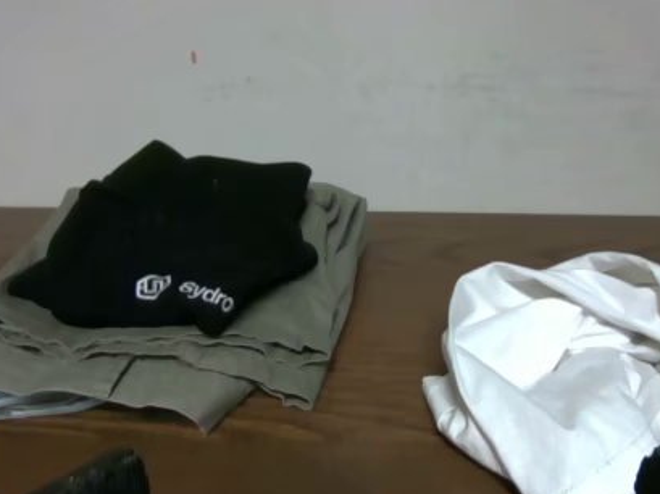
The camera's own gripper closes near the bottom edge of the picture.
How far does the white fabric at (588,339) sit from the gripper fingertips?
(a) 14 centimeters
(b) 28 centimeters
b
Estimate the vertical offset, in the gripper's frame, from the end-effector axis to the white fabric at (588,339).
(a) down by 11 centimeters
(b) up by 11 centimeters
a
